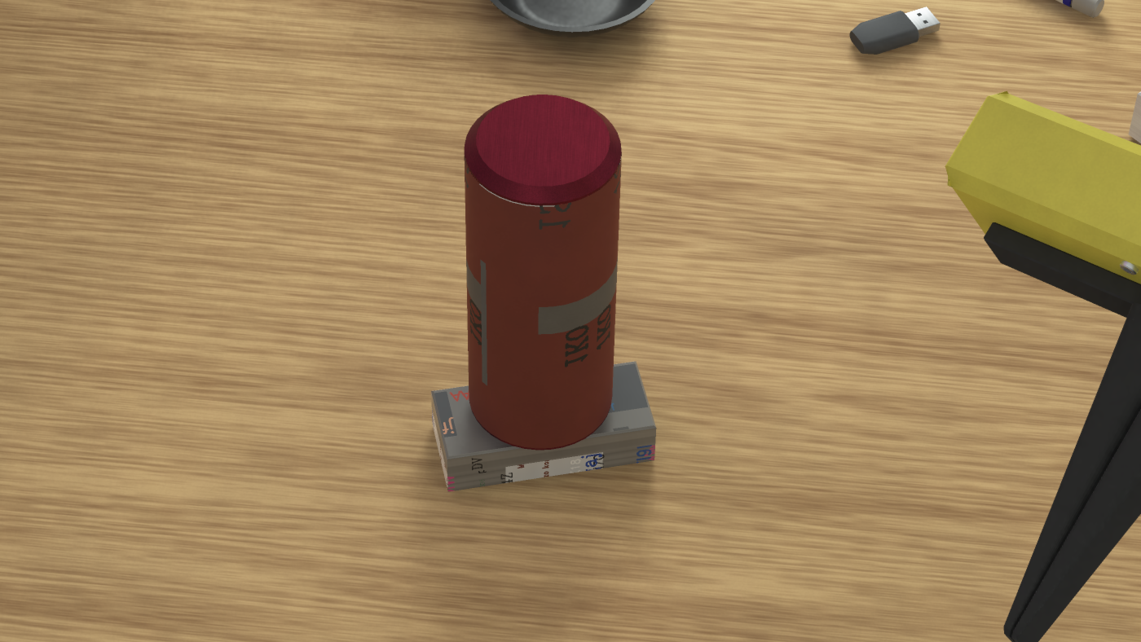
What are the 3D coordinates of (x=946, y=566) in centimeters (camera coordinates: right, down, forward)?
(13.6, 8.9, 99.5)

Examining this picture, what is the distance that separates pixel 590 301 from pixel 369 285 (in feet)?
0.534

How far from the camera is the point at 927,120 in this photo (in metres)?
1.157

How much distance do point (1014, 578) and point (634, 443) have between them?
0.147 m

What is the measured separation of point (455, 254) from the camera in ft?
3.605

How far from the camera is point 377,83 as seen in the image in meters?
1.167

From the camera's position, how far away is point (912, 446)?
3.391 feet

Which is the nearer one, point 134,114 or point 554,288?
point 554,288

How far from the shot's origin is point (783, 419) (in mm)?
1041

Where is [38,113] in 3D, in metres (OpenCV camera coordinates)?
(-0.223, -0.087, 1.152)

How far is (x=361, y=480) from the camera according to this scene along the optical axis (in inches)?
40.09

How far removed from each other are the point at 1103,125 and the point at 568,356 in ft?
1.023

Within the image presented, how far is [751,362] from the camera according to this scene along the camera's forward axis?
1.061 m

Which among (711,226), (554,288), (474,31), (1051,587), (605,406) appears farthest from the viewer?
(474,31)

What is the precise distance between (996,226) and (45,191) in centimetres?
49.0

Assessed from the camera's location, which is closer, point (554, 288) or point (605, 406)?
point (554, 288)

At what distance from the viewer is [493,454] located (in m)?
1.004

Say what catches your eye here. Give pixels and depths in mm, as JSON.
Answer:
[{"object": "plug", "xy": [893, 31], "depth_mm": 1183}]
